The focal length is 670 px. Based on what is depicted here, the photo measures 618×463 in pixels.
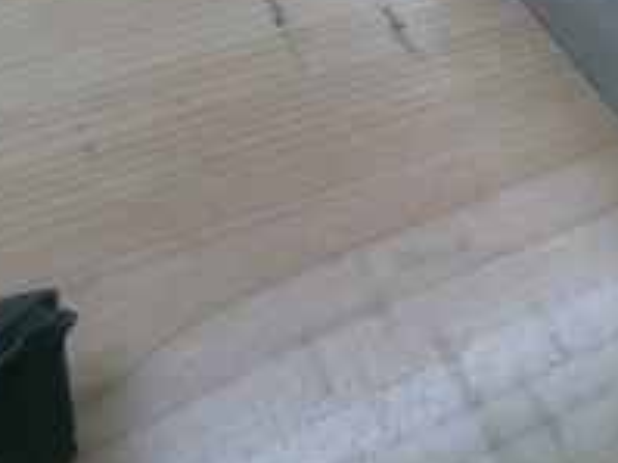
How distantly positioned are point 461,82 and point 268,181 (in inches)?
1.65

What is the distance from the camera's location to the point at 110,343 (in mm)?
104

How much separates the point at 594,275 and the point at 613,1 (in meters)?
0.047

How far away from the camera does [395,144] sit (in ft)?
0.398

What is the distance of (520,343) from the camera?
0.335 ft

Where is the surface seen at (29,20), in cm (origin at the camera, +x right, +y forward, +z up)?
(-5.7, 13.9, 4.3)

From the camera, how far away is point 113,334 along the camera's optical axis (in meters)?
0.104

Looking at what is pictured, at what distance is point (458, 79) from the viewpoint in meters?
0.129

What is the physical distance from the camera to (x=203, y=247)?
0.112 meters

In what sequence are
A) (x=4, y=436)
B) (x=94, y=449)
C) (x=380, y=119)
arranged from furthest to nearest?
(x=380, y=119)
(x=94, y=449)
(x=4, y=436)

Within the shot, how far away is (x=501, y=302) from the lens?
0.105m

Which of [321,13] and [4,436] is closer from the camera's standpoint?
[4,436]

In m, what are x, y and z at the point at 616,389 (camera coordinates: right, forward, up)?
(0.046, 0.098, -0.024)

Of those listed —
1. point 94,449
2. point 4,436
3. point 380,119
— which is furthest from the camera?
point 380,119

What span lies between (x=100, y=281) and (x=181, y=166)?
25mm

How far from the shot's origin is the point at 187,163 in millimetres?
120

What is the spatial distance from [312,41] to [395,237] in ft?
0.152

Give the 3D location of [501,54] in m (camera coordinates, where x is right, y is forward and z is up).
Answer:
(0.037, 0.132, 0.034)

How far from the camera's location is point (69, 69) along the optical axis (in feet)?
0.433

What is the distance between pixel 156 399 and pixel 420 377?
40 mm

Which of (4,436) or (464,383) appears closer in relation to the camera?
(4,436)

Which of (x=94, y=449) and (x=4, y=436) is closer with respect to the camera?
(x=4, y=436)

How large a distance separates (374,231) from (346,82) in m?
0.033
